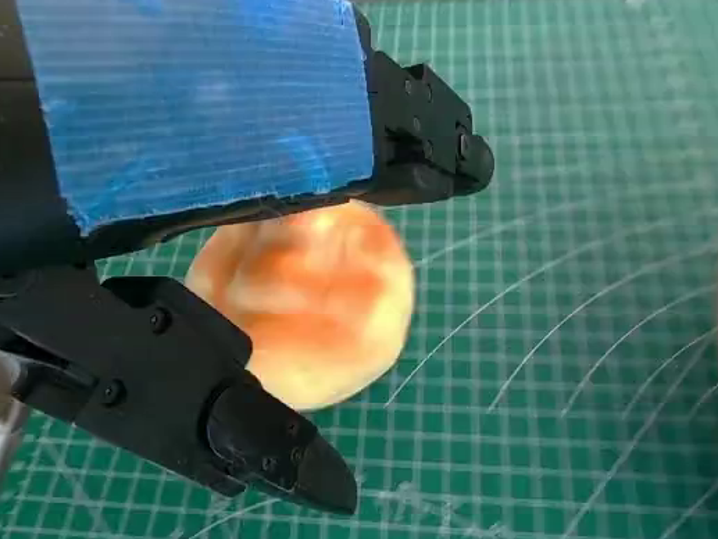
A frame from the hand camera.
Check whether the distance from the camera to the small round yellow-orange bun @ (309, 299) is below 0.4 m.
Yep
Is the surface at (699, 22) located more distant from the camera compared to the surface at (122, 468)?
Yep
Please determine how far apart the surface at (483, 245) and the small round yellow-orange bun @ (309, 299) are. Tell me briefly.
roughly 0.088 m
